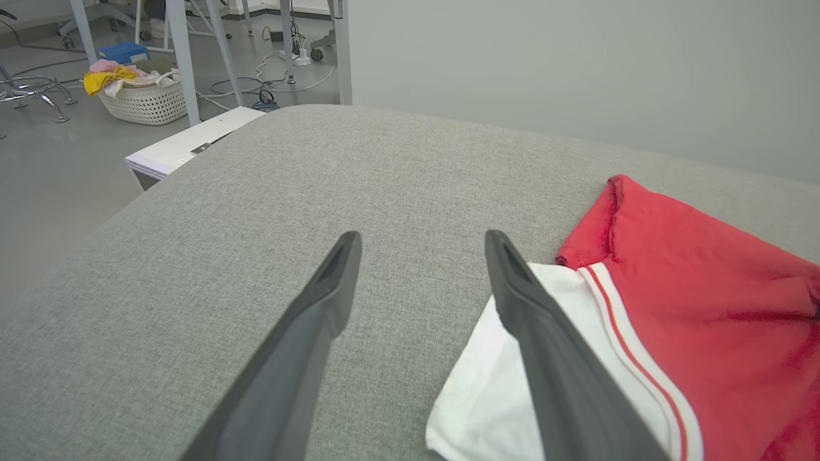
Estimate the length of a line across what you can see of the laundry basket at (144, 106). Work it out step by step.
True size ≈ 13.3 cm
Endpoints: (139, 85), (149, 124)
Size in the image = √((149 − 139)² + (124 − 85)²) = 40 px
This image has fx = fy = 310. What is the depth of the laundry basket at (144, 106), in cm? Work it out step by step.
Distance from the camera = focal length × true size / size in the image = 310 × 13.3 / 40 = 103.1 cm
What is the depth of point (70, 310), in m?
0.192
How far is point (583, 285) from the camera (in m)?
0.212
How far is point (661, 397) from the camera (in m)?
0.164
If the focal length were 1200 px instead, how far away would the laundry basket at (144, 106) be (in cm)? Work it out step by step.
Distance from the camera = focal length × true size / size in the image = 1200 × 13.3 / 40 = 399.0 cm
